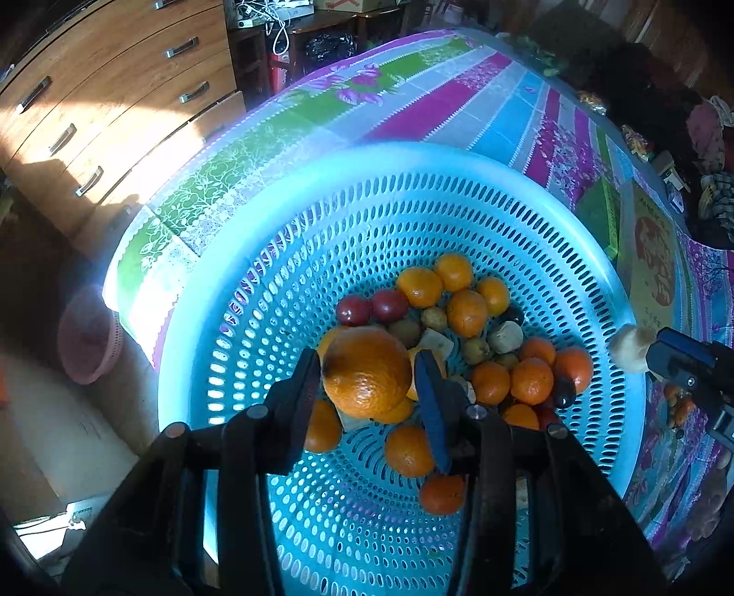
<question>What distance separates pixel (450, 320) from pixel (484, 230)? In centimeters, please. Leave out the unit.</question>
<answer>8.7</answer>
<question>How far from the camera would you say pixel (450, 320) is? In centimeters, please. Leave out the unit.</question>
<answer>22.5</answer>
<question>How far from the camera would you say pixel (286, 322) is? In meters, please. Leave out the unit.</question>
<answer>0.198</answer>
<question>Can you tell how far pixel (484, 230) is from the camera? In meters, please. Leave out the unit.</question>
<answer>0.232</answer>
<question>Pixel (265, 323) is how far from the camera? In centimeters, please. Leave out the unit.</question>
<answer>17.0</answer>
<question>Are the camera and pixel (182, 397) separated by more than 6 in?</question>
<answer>no</answer>
